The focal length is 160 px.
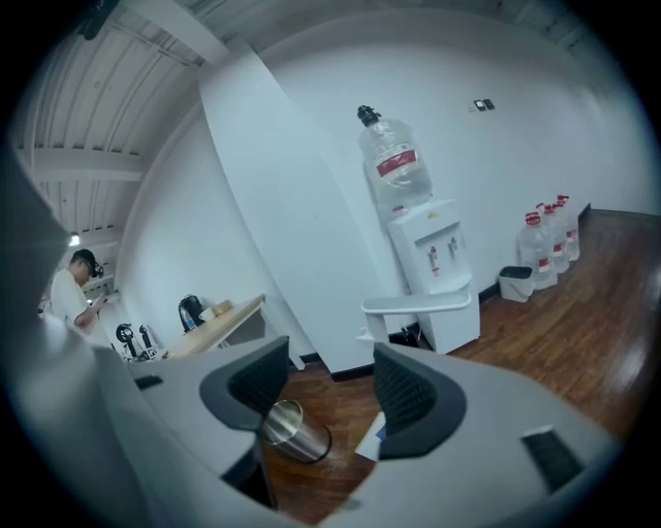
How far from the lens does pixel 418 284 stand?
0.70m

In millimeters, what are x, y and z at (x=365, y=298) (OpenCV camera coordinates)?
(187, 200, 775)

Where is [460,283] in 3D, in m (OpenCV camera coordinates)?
(0.634, 0.113, 0.615)

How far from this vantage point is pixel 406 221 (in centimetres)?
61.1

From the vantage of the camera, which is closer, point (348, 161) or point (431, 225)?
point (431, 225)

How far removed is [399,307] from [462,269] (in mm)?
748

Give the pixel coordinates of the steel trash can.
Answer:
(293, 433)

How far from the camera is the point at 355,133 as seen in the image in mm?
803

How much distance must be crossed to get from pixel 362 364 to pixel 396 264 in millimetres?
682

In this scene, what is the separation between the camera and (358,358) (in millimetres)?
865

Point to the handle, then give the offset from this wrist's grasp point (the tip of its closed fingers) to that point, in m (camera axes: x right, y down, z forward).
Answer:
(418, 305), offset (0.103, -0.004, 0.042)

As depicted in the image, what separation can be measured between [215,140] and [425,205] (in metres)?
1.29

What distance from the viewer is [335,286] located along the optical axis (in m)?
0.79

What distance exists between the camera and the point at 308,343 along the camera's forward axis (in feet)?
3.96

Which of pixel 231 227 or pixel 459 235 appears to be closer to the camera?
pixel 459 235

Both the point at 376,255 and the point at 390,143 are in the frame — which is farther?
the point at 376,255

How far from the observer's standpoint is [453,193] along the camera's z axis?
77.4 cm

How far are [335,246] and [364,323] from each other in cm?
44.7

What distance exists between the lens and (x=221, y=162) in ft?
2.45
